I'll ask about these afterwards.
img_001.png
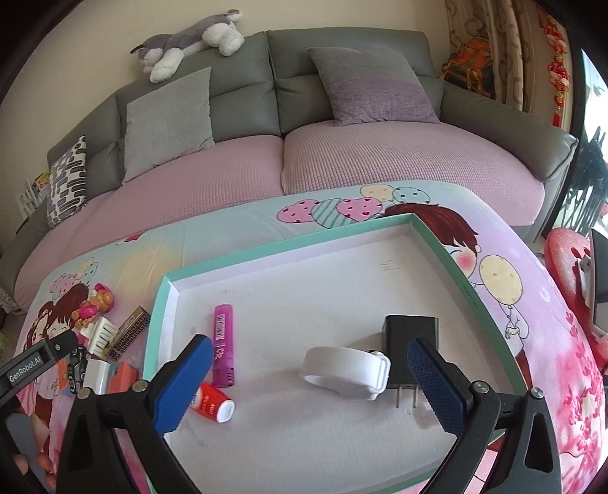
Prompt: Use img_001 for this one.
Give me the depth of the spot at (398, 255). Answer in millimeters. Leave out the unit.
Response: 241

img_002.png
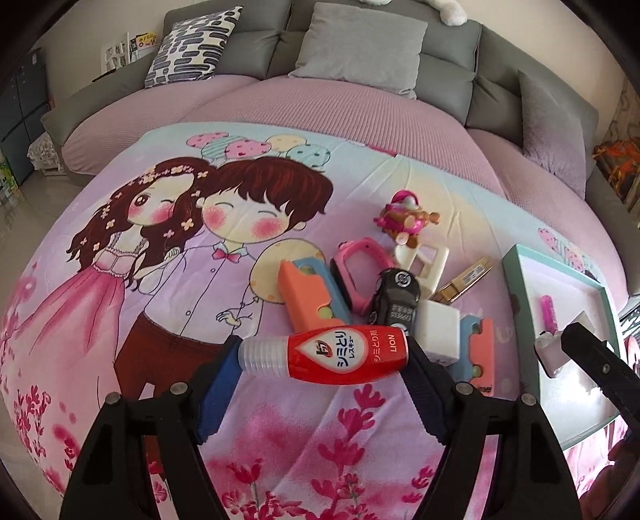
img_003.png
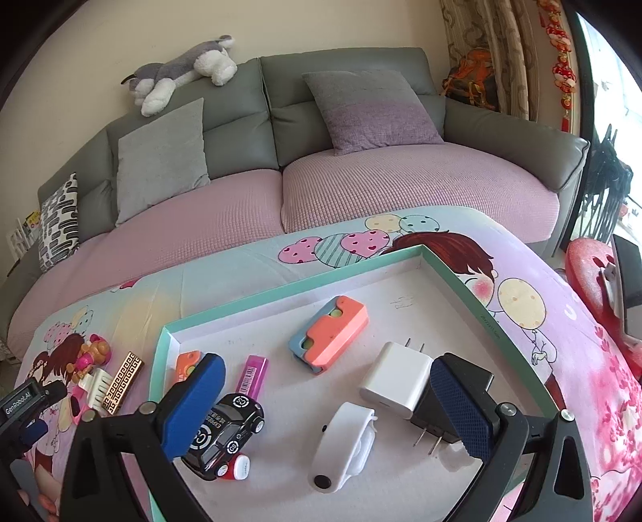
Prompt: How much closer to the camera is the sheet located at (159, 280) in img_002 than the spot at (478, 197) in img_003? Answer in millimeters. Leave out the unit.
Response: 258

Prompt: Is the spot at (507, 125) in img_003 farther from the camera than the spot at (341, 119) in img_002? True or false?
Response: True.

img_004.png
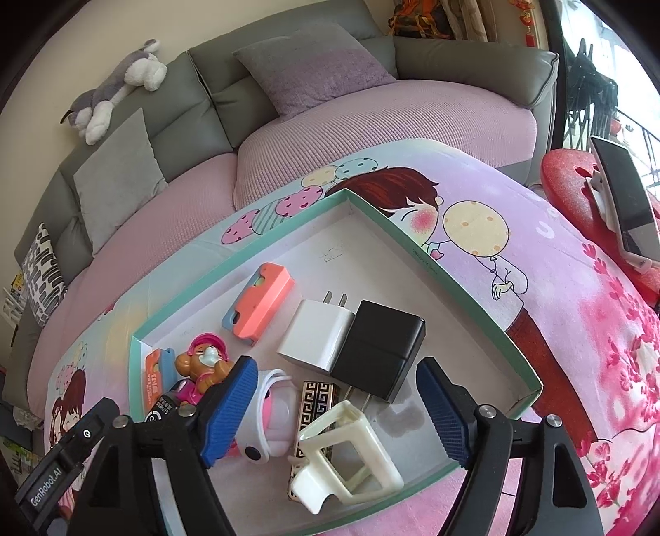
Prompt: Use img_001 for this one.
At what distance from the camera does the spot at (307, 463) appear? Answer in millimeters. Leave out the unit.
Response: 124

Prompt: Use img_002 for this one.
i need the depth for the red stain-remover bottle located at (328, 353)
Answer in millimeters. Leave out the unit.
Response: 98

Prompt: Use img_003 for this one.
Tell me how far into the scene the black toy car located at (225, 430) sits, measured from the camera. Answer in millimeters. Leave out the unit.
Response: 128

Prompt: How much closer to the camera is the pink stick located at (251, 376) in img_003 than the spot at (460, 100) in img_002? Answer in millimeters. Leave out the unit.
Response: 440

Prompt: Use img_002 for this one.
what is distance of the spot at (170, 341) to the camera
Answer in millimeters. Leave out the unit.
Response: 158

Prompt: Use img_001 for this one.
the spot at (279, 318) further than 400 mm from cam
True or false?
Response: False.

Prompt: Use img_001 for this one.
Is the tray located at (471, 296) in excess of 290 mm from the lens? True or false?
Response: False.

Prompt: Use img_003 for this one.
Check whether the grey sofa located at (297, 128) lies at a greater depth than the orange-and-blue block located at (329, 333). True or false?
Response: True.

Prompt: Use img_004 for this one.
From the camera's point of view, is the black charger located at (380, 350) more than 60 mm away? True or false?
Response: True.

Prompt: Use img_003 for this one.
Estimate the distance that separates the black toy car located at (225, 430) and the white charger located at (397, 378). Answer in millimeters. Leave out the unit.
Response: 118

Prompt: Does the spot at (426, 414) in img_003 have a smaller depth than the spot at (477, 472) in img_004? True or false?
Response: False.

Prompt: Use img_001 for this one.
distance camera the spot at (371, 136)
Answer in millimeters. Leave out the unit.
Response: 528

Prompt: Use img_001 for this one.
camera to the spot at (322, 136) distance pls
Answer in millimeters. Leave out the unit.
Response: 588

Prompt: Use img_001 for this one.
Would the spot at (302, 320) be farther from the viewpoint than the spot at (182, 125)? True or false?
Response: False.

